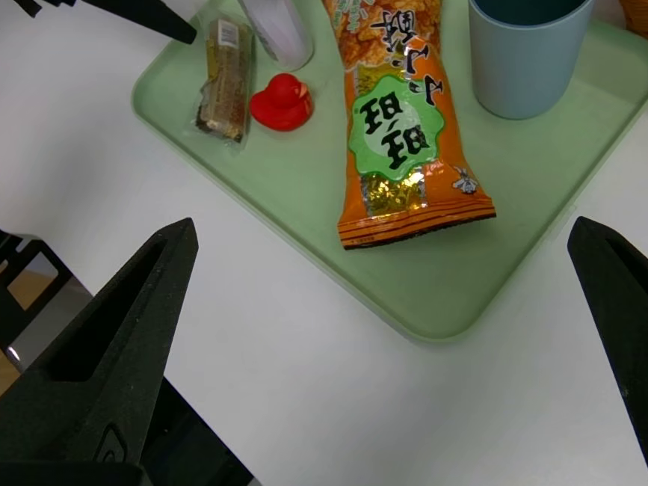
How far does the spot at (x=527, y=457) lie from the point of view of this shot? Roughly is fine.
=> 29 cm.
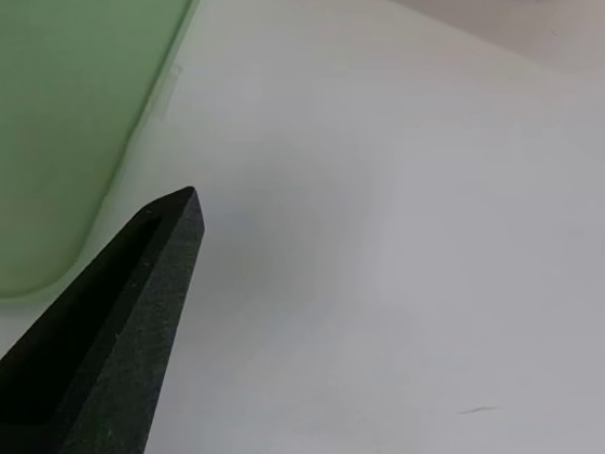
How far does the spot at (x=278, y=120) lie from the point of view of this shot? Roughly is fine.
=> 37 cm.
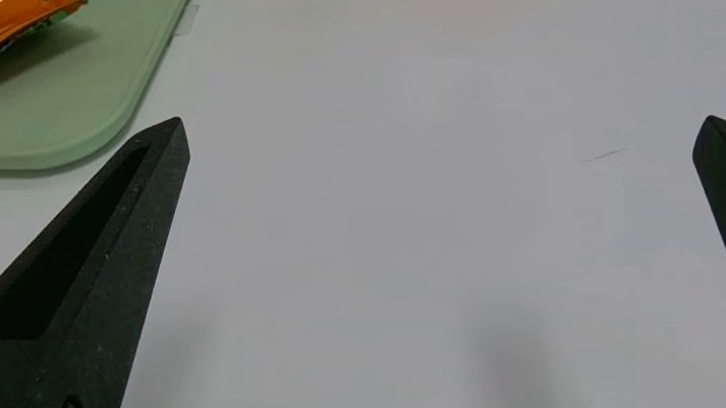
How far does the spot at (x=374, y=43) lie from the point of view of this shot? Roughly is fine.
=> 33 cm.
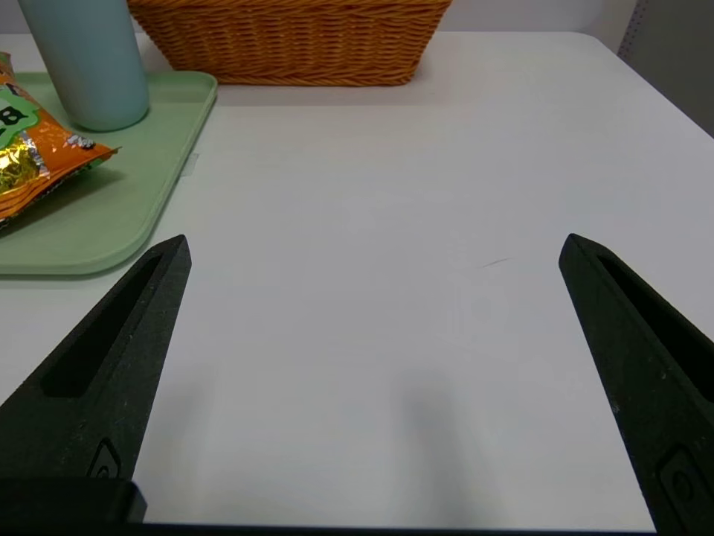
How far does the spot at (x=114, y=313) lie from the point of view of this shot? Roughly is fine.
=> 9 cm.
